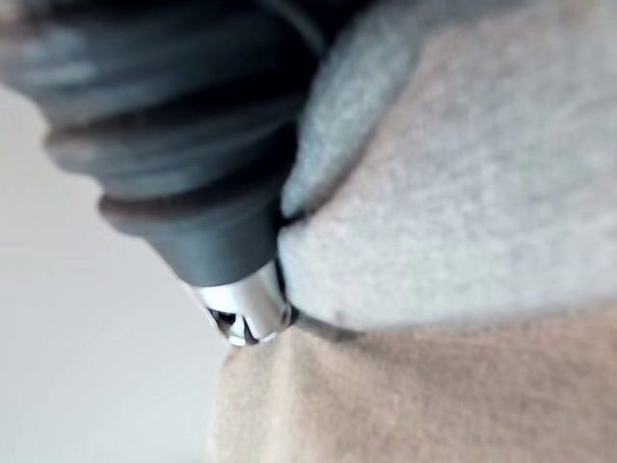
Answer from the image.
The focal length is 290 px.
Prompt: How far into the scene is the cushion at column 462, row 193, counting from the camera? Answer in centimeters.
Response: roughly 5.3 centimeters

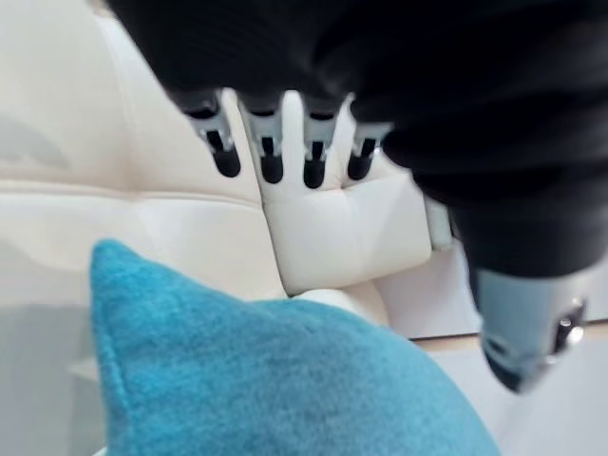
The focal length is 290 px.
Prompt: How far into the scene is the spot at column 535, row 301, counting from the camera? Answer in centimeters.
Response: roughly 8.2 centimeters

